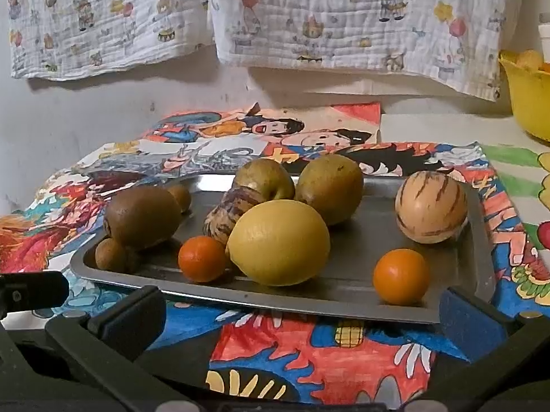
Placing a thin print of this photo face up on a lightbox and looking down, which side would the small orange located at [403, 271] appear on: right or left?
right
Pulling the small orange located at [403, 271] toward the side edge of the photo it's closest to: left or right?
right
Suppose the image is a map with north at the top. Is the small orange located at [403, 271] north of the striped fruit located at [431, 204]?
no
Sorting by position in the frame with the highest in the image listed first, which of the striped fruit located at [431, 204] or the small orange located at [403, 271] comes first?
the striped fruit
